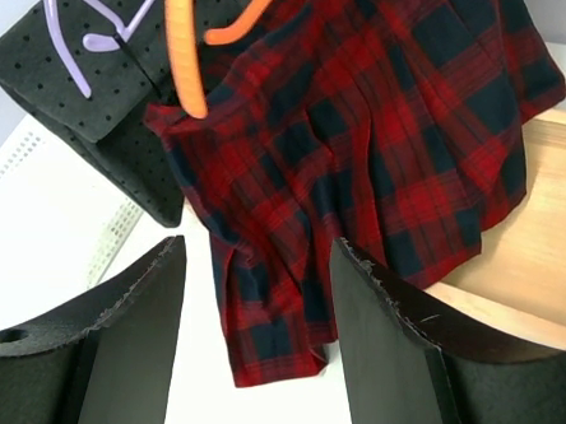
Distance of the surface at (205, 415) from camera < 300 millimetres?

Nope.

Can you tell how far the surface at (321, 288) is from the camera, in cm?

53 centimetres.

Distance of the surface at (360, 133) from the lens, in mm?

518 millimetres.

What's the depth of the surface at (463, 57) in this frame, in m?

0.49 metres.

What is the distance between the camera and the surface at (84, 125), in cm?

37 centimetres.

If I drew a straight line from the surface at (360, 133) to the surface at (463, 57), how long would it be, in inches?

5 inches.

